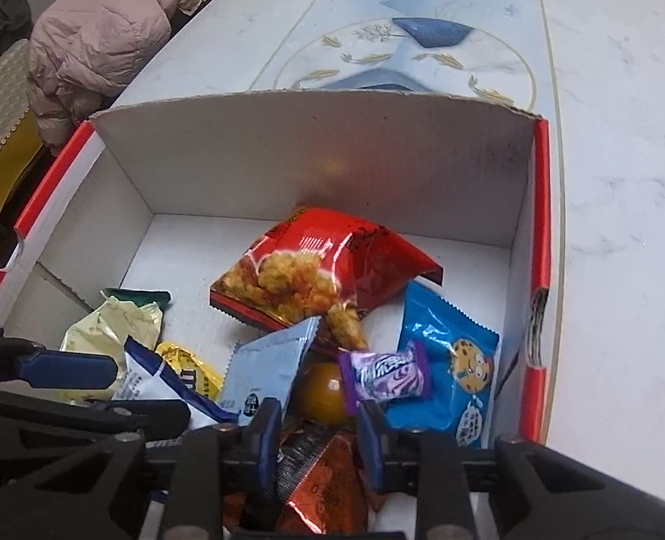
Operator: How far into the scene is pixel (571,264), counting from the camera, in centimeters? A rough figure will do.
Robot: 26 cm.
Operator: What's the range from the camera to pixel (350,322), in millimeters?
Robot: 205 mm.
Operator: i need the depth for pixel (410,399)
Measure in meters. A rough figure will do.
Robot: 0.20 m.
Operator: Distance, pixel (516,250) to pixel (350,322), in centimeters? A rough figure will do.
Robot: 11 cm.
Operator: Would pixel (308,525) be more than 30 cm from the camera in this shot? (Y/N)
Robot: N.
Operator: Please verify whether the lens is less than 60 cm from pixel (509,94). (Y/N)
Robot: Y.
